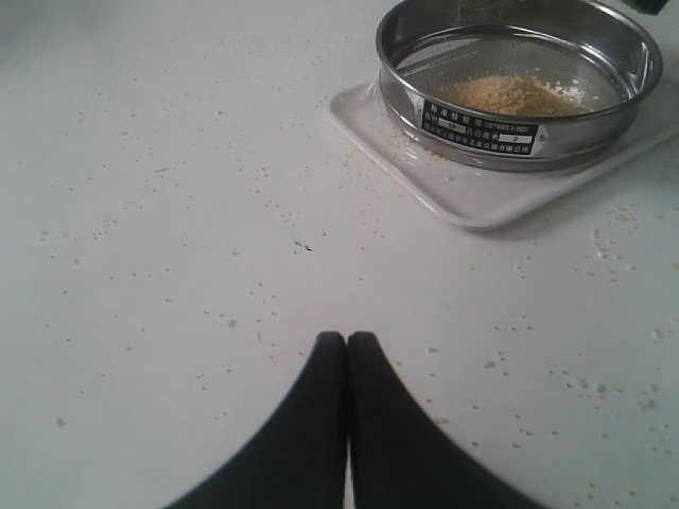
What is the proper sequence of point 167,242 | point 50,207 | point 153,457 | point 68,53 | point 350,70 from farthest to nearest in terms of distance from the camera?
point 68,53 > point 350,70 > point 50,207 > point 167,242 > point 153,457

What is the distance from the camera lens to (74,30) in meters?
0.56

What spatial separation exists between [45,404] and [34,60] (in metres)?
0.39

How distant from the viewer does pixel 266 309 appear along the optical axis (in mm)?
283

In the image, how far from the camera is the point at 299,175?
0.37 m

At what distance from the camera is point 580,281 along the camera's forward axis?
11.49 inches

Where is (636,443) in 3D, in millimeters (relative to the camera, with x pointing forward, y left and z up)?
(223, -126, -90)

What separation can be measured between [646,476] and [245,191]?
27.0cm

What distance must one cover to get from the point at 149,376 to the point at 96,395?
0.02 meters

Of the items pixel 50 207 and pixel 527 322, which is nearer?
pixel 527 322

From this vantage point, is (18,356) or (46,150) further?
(46,150)

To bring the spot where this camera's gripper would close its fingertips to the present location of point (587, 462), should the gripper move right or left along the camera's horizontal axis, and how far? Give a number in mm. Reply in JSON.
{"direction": "right", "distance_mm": 101}

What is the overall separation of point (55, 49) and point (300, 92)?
269 millimetres

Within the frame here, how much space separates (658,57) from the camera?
0.36 metres

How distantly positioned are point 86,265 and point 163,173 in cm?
9.3

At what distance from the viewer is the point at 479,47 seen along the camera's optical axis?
46.3 centimetres

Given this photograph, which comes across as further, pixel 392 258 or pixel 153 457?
pixel 392 258

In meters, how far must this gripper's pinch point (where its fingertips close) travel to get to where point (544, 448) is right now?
0.15

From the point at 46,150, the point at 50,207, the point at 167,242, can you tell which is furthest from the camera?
the point at 46,150

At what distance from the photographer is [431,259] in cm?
30.8

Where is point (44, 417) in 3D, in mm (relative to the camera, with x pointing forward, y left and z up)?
(239, 133, -84)

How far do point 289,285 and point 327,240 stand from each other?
0.04 m

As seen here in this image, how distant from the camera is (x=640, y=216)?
12.94 inches

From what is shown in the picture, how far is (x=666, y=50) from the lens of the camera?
18.51 inches

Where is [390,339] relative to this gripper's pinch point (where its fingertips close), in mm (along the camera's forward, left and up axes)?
(146, -25, -24)

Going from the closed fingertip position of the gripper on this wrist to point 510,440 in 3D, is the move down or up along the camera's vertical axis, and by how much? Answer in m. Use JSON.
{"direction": "down", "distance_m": 0.058}

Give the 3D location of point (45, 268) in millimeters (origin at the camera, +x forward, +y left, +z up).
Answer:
(310, 172, -22)
